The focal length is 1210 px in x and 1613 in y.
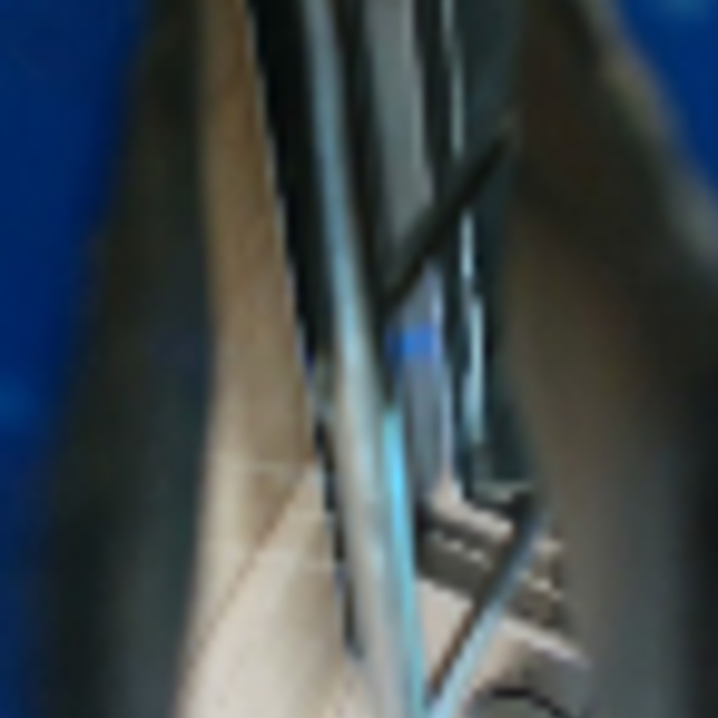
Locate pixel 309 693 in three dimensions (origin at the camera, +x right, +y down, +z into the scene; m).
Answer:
(-0.011, 0.054, 0.258)

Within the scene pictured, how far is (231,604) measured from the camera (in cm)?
22.7

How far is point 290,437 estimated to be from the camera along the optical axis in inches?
9.33

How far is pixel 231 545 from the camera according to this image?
22.4 cm

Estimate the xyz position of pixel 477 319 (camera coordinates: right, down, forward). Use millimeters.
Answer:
(23, -6, 237)

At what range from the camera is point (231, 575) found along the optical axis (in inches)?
8.89

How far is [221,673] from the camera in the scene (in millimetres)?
228

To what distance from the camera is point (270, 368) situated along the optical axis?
0.227m

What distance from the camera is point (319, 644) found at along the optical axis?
0.259m

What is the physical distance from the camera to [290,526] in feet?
0.793

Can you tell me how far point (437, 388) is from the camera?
23.6cm

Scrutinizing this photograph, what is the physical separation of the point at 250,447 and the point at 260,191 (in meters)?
0.036

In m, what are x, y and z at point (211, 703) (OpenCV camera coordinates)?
(-0.028, 0.049, 0.227)
